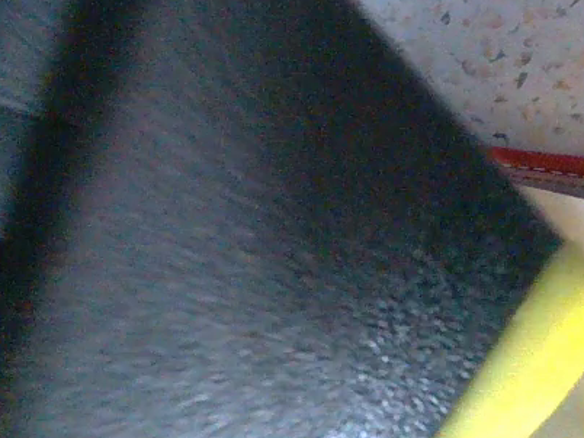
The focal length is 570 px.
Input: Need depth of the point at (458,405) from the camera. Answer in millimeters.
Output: ~44 millimetres
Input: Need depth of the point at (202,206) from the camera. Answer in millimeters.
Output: ~36 millimetres
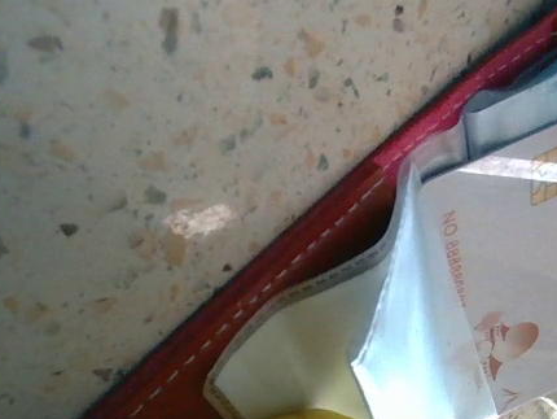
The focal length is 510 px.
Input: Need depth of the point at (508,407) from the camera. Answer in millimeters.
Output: ~128 millimetres
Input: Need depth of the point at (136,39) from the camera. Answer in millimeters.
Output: ~51 millimetres
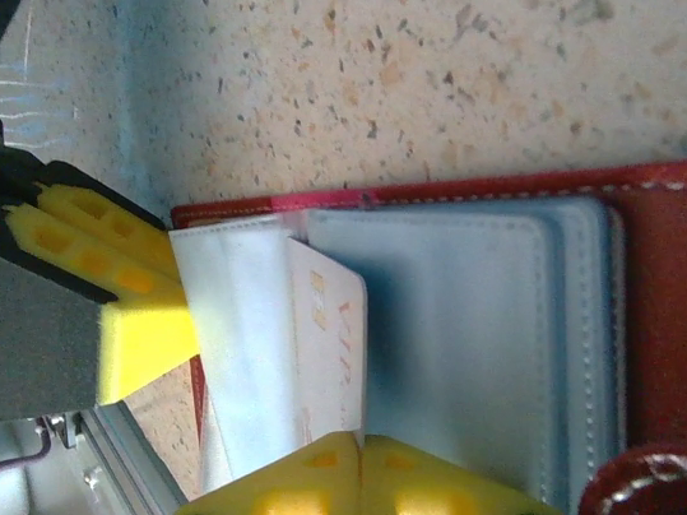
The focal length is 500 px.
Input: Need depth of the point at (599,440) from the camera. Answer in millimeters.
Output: ~68 millimetres
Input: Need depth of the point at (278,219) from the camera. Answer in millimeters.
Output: ~127 millimetres
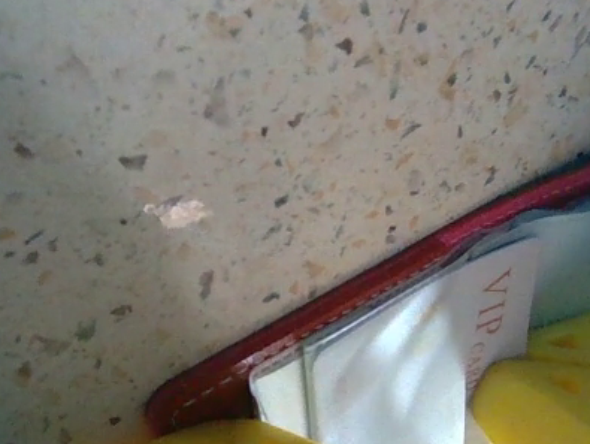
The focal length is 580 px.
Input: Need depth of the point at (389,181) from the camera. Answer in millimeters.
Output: ~92 millimetres
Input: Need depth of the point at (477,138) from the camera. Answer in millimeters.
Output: ~102 millimetres
